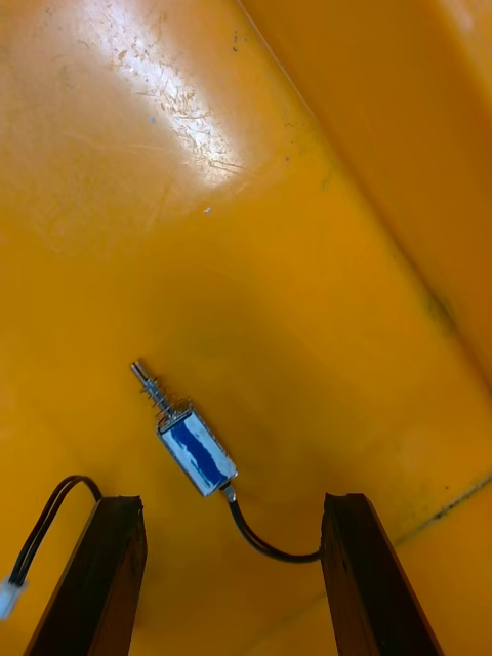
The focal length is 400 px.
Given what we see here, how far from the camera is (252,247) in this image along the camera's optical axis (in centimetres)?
14.2

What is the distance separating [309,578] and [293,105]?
7.38 inches

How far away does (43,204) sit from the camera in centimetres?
13.3

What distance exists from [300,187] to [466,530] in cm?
15.9

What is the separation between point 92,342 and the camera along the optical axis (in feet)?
0.47

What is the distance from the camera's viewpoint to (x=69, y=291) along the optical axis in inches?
5.49

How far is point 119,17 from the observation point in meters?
0.12

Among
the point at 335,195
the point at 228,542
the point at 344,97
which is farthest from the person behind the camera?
the point at 228,542

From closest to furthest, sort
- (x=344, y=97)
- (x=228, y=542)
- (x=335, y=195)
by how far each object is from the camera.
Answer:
(x=344, y=97)
(x=335, y=195)
(x=228, y=542)

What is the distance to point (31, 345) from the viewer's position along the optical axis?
0.14 meters

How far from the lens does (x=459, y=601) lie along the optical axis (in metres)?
0.18

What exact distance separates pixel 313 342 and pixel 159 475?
0.257 ft

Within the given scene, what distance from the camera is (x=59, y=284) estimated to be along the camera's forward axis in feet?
0.46

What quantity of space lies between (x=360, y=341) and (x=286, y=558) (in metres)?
0.10

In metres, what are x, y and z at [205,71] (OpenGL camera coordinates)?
(-0.010, 0.081, -0.130)

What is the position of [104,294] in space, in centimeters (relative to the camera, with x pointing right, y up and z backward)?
(-4.6, 0.8, -14.1)

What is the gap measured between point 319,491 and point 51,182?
6.01 inches

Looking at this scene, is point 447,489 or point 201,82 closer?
point 201,82

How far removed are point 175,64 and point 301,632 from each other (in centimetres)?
22.4

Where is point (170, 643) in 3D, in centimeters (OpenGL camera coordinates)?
(-2.8, -14.0, -17.1)

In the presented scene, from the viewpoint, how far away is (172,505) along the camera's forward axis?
0.16 metres

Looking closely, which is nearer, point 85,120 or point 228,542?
point 85,120
